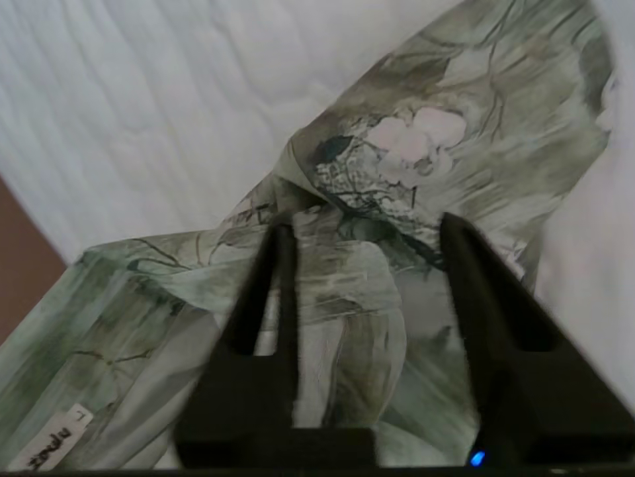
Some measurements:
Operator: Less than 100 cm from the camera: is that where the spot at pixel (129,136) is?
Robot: Yes.
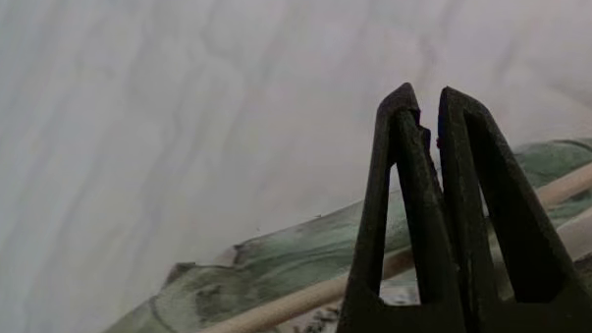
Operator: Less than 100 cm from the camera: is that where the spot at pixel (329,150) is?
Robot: Yes.
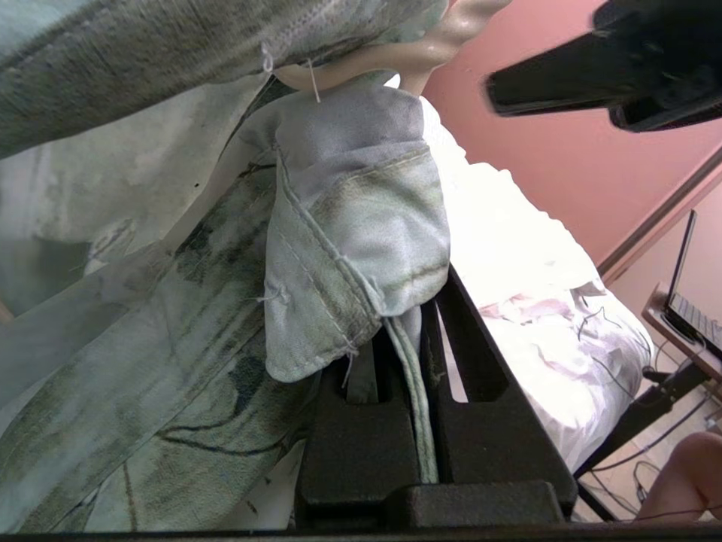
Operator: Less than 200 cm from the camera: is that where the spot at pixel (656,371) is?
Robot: Yes.
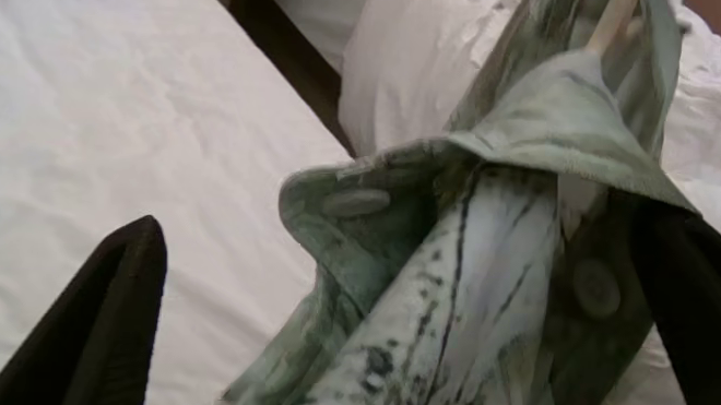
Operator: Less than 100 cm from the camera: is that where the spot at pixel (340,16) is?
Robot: No.
